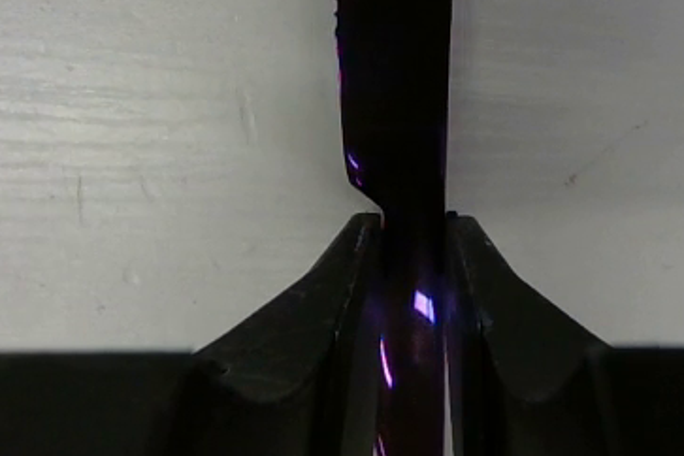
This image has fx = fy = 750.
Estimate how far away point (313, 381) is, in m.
0.07
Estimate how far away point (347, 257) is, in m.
0.12
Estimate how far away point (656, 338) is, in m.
0.18
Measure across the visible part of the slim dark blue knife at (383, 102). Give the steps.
Physical size ≈ 1.9 cm
Edges: (341, 102), (444, 104)
Apparent size = sqrt((444 - 341)^2 + (104 - 102)^2) = 103 px
